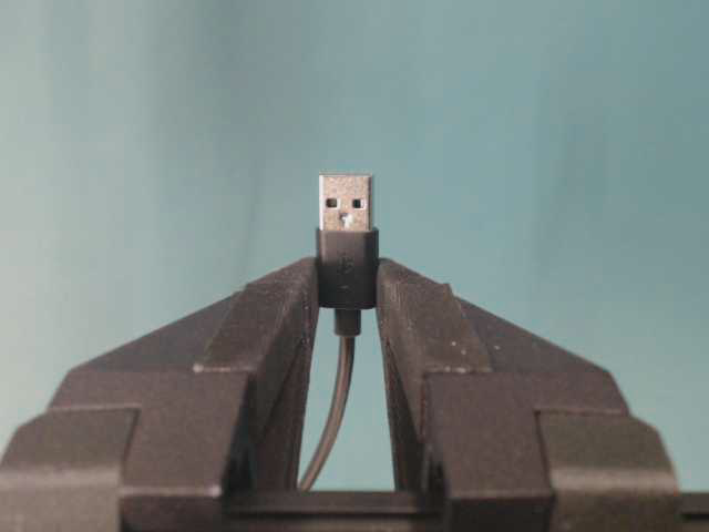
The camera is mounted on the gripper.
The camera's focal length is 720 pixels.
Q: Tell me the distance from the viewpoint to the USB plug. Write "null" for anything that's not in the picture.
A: 6.0 inches.
